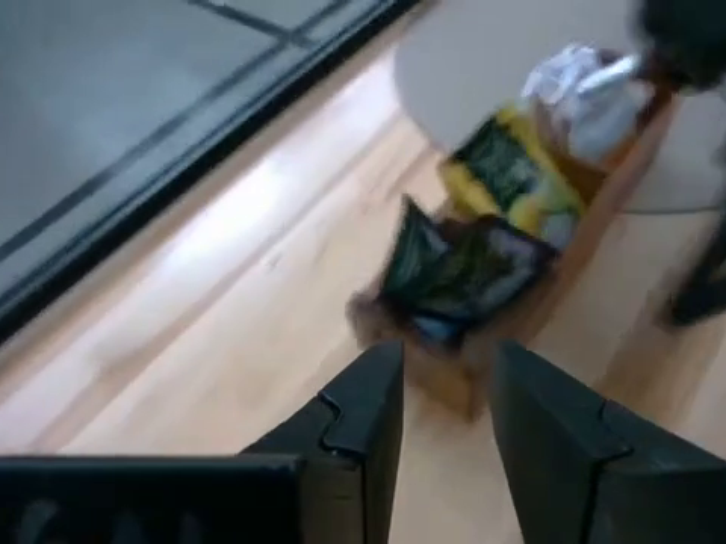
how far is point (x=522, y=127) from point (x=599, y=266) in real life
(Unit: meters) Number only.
0.099

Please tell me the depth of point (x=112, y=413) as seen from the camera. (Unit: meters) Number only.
0.302

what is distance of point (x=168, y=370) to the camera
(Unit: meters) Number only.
0.312

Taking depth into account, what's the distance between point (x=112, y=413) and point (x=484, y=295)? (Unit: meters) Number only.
0.229

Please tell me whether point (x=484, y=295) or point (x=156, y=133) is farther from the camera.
point (x=156, y=133)

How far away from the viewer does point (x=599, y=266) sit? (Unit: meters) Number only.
0.296

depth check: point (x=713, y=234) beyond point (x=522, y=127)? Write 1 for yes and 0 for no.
0

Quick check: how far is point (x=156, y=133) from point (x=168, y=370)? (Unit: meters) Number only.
1.773

